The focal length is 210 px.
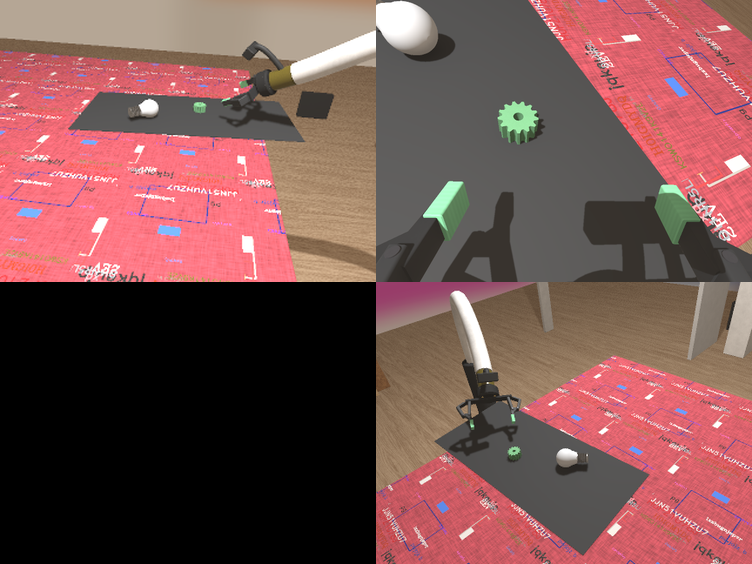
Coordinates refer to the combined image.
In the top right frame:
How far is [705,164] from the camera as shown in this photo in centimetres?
21.9

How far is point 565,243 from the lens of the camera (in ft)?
0.51

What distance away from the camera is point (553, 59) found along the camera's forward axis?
259mm

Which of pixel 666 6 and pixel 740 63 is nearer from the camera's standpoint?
pixel 740 63

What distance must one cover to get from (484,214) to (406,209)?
0.05m

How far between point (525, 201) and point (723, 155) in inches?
8.50

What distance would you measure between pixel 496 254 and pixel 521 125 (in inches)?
3.82

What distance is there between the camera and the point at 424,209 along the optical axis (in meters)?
0.15

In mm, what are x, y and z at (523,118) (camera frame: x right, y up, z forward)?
(-35, 20, 183)

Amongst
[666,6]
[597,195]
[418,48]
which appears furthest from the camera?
[666,6]

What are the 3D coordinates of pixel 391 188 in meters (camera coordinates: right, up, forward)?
(-0.125, -0.034, 0.154)

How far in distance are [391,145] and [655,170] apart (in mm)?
230

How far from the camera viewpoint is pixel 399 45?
197 mm

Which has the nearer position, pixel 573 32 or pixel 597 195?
pixel 597 195

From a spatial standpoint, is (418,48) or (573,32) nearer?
(418,48)

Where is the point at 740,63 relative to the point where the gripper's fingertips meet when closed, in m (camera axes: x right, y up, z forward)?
(0.283, 0.152, 0.224)

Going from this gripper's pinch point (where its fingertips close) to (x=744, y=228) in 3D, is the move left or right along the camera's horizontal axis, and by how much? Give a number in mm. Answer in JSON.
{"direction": "right", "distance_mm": 162}

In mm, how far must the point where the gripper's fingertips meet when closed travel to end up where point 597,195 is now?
74

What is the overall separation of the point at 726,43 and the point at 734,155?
9.63 inches

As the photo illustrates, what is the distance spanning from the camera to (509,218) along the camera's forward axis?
157mm

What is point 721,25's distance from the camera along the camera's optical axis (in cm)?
39.9

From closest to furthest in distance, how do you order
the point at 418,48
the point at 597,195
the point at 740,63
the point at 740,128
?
the point at 597,195, the point at 418,48, the point at 740,128, the point at 740,63

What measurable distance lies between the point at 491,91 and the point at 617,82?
149mm

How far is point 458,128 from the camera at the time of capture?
0.19 metres

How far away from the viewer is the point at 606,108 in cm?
23.3

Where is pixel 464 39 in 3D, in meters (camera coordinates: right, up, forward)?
(-0.116, 0.119, 0.249)
